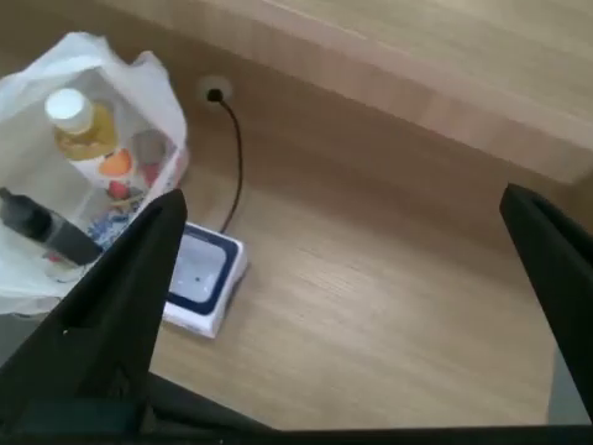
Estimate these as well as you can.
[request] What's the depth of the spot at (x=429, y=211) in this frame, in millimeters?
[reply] Roughly 523 millimeters.
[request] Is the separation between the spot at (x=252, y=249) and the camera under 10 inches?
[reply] No.
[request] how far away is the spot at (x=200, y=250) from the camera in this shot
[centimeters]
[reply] Roughly 48.6 centimeters.
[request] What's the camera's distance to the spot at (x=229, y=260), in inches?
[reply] Roughly 18.8 inches.
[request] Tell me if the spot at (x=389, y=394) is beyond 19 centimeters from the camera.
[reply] Yes.
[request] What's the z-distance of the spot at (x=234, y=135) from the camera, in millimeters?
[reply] Roughly 553 millimeters.
